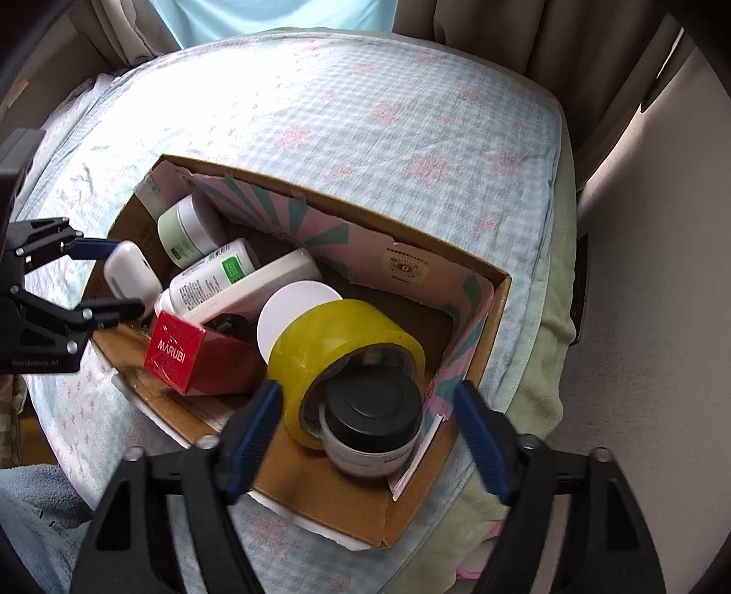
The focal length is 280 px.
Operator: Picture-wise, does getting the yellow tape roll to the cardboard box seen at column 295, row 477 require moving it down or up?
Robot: down
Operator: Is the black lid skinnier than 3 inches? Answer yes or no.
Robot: yes
